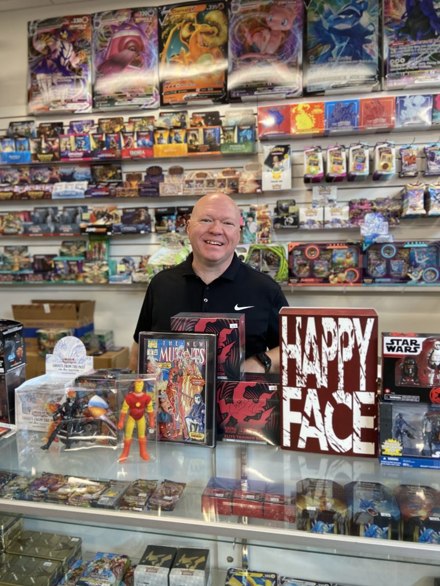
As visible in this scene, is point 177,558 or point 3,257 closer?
point 177,558

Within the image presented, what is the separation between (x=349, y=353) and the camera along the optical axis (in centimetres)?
108

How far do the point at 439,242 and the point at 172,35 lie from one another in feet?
9.19

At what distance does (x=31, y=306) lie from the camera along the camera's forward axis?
3.63 metres

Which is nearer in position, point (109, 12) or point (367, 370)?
point (367, 370)

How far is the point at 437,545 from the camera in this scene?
2.89 ft

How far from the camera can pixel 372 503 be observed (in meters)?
0.99

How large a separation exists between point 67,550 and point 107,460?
61 cm

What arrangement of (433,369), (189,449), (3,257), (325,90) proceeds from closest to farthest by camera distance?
(433,369) < (189,449) < (325,90) < (3,257)

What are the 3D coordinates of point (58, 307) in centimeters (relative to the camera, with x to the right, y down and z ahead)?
(-138, 12, 358)

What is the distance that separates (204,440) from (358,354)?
496 millimetres

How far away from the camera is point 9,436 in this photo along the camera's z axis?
50.8 inches

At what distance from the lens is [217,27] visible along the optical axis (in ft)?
11.5

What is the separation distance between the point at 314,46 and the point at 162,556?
11.7ft

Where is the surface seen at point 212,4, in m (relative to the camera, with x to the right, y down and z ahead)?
(-0.06, -2.42, 3.49)

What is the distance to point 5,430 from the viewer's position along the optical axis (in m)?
1.31

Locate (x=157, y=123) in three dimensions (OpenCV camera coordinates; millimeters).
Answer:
(-536, -1465, 3605)

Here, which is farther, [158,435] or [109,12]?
[109,12]

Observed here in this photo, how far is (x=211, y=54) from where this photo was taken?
351 centimetres

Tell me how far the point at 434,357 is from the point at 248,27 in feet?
11.1

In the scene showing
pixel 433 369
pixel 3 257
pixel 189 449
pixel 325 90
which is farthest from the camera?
pixel 3 257

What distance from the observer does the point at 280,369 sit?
3.70 feet

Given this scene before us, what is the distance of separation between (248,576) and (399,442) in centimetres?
72
